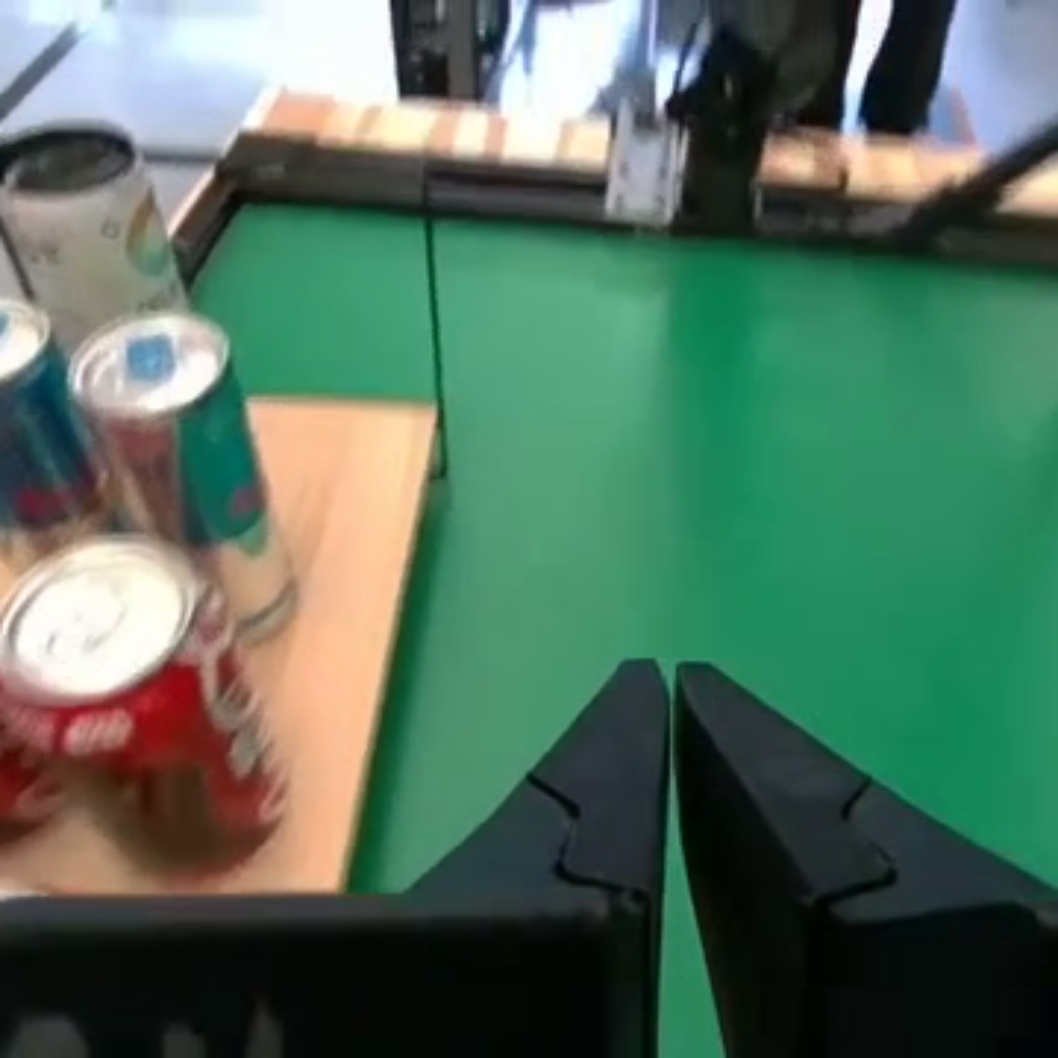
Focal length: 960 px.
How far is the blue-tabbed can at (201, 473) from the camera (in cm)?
33.3
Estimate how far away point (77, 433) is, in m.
0.357
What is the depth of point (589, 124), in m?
0.808
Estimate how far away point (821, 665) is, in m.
0.469
